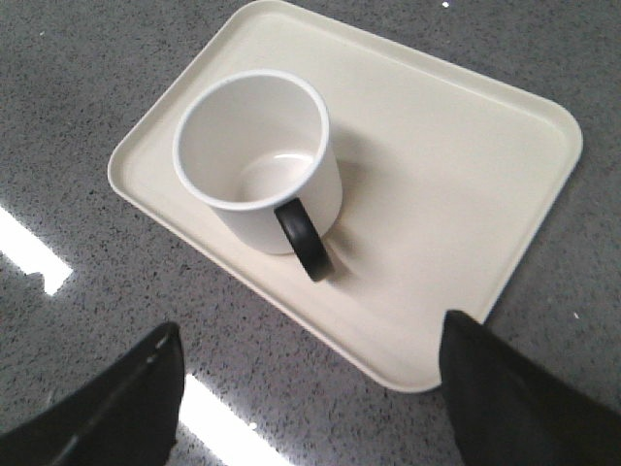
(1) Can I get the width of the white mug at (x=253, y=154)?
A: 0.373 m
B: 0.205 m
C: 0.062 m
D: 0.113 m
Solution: D
